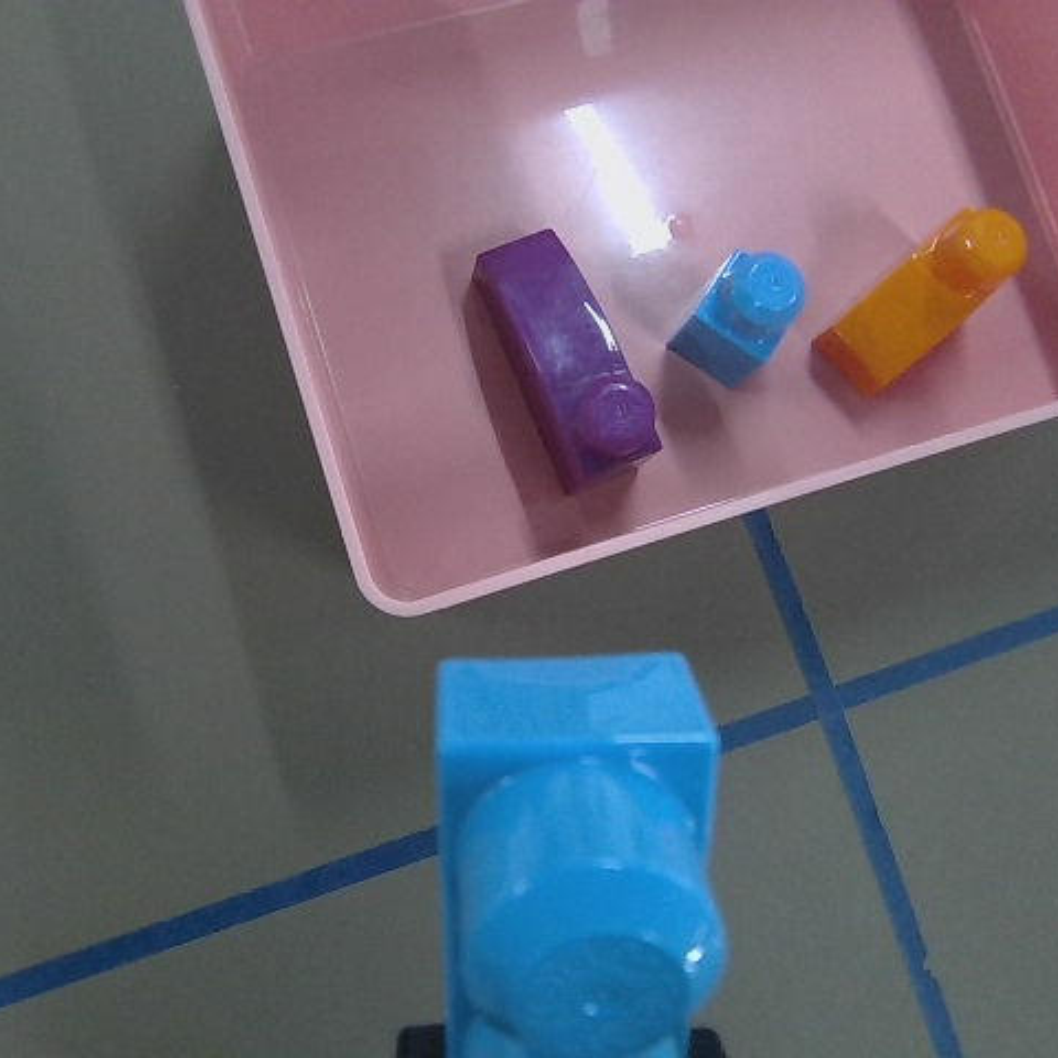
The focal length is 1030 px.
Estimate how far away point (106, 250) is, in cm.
39.2
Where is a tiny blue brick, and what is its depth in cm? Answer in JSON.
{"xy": [754, 298], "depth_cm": 34.9}
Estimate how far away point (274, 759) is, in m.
0.37
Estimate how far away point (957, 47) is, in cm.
43.4
